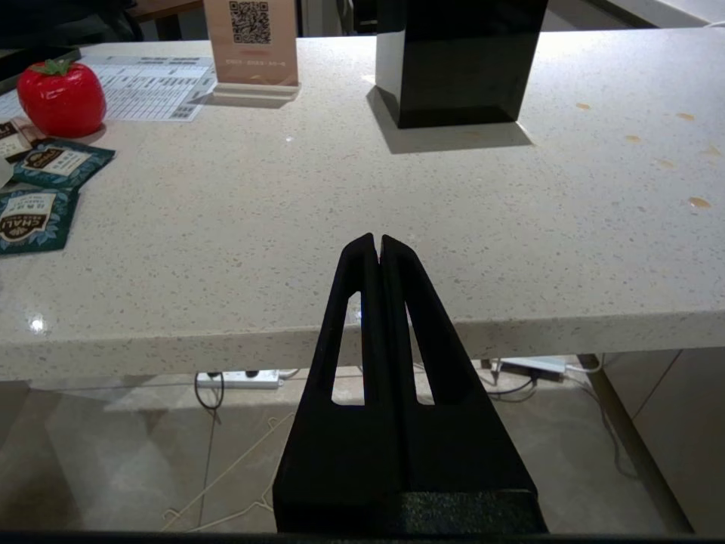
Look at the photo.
Looking at this photo, what's the depth of the spot at x=2, y=347? Answer: The range from the camera to the spot at x=2, y=347 is 29.4 cm.
Tell me the distance from the viewpoint to the spot at x=254, y=378. Answer: Along the camera's viewing axis, the spot at x=254, y=378 is 130.4 cm out.
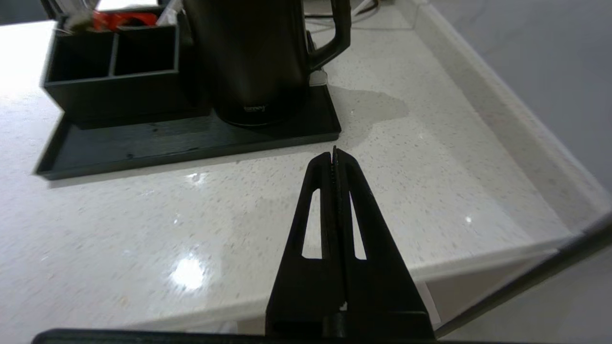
Looking at this photo, what's the depth of the kettle seen at x=253, y=57? Answer: The range from the camera to the kettle seen at x=253, y=57 is 31.8 cm.
Tell me the distance from the viewpoint to the raised ledge seen at x=502, y=119. Answer: Along the camera's viewing axis, the raised ledge seen at x=502, y=119 is 37.4 cm out.
